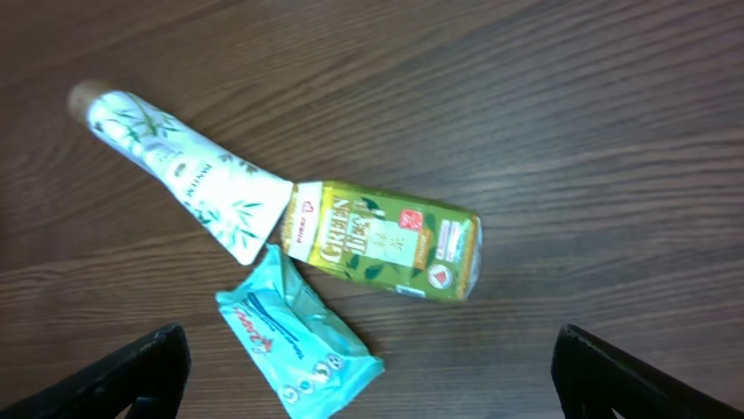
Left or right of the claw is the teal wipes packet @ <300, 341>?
Left.
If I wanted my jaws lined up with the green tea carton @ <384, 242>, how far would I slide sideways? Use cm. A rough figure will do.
Right by 1 cm.
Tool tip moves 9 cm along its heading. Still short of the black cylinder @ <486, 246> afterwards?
I don't see any black cylinder in this image.
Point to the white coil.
This image doesn't seem to have a white coil in it.
